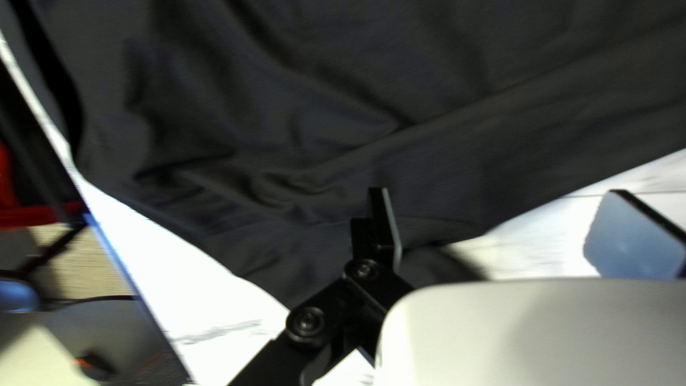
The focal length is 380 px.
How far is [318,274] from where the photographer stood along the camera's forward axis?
0.307m

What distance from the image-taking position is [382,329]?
77 millimetres

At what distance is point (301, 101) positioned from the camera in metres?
0.248

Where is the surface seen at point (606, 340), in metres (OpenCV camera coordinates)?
(0.049, 0.026, 0.067)

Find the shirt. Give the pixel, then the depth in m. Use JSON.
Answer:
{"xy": [321, 107], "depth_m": 0.247}

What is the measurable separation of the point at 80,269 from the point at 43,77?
7.148 feet

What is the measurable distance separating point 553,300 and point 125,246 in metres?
0.394

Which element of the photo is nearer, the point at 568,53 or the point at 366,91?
the point at 568,53

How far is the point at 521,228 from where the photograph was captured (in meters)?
0.254

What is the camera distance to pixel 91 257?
1957mm

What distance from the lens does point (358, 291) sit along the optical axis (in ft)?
0.331

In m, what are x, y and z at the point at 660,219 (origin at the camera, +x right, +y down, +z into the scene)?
(0.105, 0.008, 0.120)

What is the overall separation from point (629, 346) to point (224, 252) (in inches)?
11.85

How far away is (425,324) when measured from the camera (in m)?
0.072

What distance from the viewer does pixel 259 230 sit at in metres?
0.314

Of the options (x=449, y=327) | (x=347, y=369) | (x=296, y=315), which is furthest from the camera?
(x=347, y=369)

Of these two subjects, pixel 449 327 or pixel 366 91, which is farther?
pixel 366 91

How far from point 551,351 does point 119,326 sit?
97.0cm
